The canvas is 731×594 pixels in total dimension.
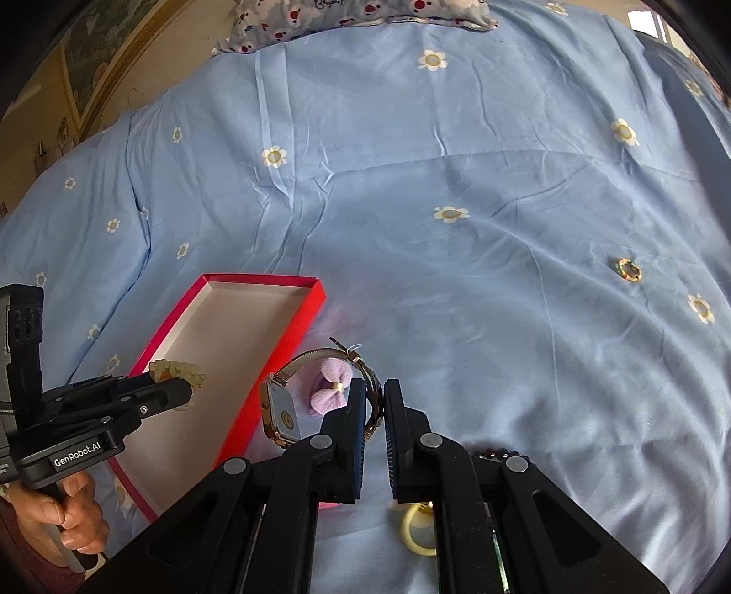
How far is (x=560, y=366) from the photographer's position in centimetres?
16.7

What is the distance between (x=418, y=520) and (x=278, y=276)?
0.273 metres

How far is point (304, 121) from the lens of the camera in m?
0.406

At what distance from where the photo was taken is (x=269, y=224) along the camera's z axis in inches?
18.13

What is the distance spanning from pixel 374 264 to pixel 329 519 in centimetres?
24.0

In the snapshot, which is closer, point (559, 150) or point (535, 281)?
point (535, 281)

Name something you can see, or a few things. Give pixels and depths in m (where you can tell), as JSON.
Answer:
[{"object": "patterned pillow", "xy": [357, 13]}, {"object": "box", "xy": [301, 329], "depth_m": 0.260}, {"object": "small gold ring", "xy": [629, 270]}, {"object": "gold square wristwatch", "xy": [280, 413], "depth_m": 0.124}]

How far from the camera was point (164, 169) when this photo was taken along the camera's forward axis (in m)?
0.512

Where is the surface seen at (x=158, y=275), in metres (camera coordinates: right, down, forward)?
(-0.513, -0.093, 0.531)

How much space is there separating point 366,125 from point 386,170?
92mm

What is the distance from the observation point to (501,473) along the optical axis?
0.060 m

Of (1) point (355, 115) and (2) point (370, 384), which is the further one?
(1) point (355, 115)

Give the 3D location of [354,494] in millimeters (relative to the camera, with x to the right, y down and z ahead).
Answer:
(-4, 47, 62)

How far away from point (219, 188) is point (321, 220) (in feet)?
0.923

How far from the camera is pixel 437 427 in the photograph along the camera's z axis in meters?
0.175

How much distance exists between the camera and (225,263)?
0.454 metres

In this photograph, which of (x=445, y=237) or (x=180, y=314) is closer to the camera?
(x=445, y=237)

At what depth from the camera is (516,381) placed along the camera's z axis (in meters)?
0.176
